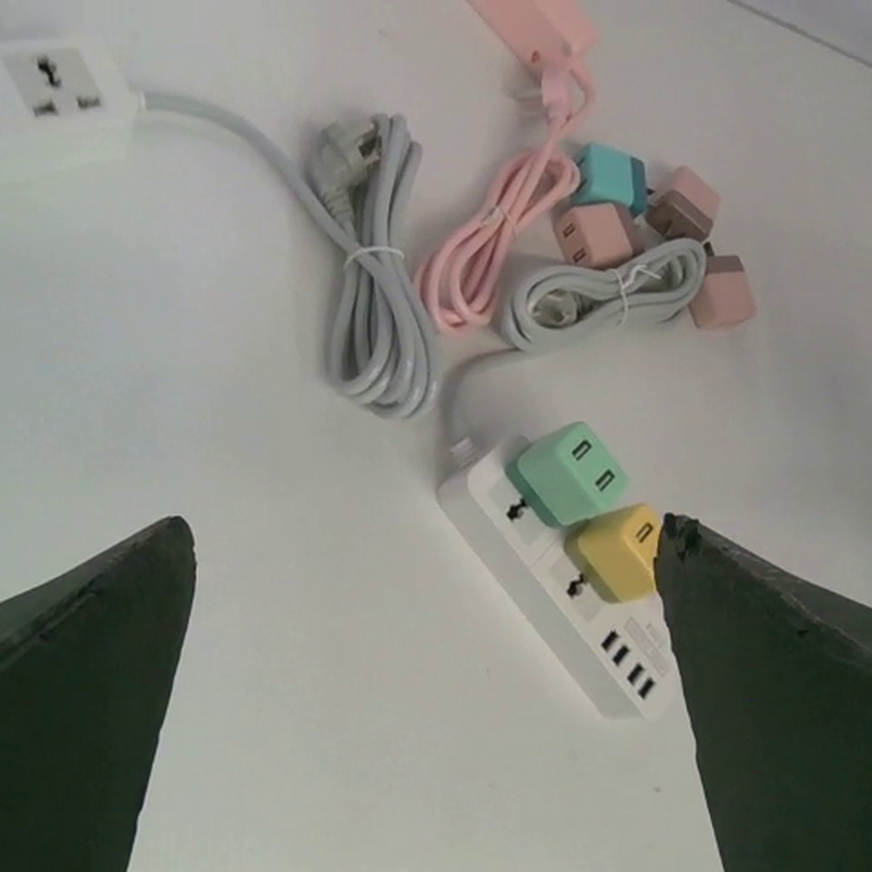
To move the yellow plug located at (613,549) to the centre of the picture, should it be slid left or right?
left
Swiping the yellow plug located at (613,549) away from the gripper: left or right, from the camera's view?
right
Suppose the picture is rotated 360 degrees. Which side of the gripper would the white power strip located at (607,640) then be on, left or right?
right
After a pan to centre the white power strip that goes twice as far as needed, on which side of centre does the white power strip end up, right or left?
left
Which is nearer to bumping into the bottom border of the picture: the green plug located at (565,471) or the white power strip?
the white power strip
